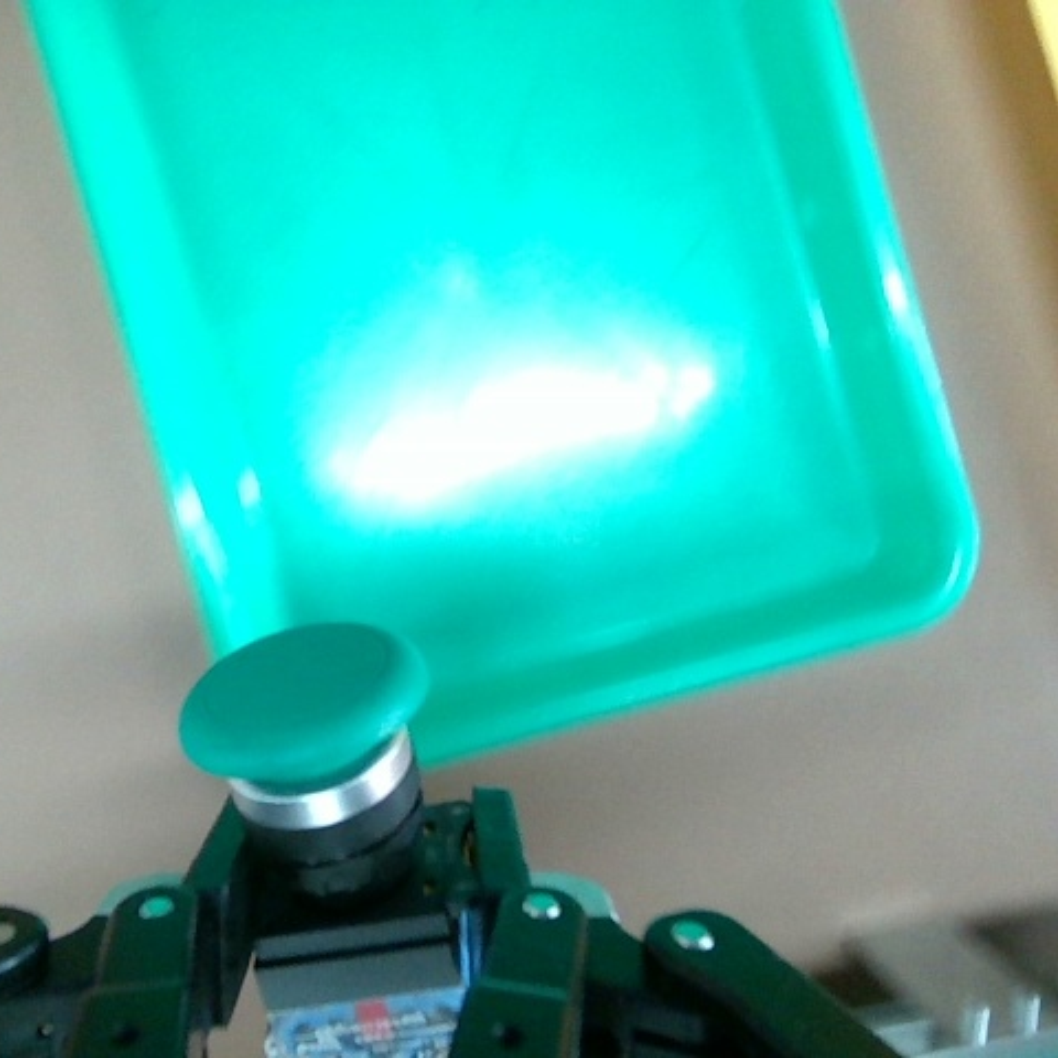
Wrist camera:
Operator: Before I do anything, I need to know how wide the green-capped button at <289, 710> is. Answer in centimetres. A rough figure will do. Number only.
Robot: 4
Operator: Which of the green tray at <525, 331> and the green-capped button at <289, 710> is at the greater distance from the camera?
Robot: green tray
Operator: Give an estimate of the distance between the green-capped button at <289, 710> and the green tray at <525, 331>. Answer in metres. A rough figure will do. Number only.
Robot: 0.21
